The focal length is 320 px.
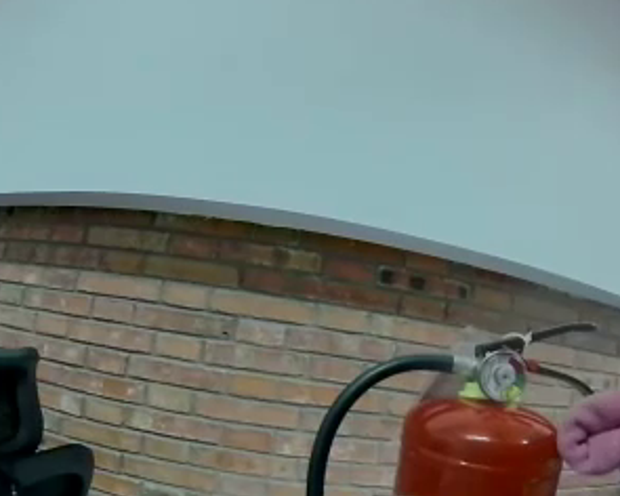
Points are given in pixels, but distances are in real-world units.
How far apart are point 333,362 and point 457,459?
53.3 cm

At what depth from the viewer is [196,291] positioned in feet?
2.38

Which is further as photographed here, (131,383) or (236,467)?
(131,383)

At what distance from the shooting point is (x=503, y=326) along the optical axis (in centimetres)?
68.6

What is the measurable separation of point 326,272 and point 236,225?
0.24 metres

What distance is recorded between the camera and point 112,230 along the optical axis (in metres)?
0.78

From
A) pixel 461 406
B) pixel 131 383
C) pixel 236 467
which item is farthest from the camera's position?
pixel 131 383

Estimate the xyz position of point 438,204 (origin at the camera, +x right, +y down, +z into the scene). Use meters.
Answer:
(0.254, -0.096, 0.624)

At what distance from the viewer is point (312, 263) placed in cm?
73.9

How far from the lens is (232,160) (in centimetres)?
65.3

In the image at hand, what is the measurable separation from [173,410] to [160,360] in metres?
0.12

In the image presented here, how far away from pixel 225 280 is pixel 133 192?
268mm

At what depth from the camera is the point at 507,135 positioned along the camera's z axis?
0.69m

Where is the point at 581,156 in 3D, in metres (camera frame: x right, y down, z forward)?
(0.690, -0.294, 0.683)

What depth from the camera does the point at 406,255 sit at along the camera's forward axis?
0.74 meters

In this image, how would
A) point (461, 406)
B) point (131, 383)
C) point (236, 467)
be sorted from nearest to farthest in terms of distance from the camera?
point (461, 406)
point (236, 467)
point (131, 383)

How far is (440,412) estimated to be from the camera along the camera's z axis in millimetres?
184

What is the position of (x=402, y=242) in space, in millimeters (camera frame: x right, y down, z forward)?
(188, -16, 647)

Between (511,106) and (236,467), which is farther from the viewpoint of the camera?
(511,106)

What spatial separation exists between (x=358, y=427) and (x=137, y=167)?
2.395 feet

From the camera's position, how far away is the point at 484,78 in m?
0.73

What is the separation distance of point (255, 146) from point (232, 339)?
40.7 centimetres
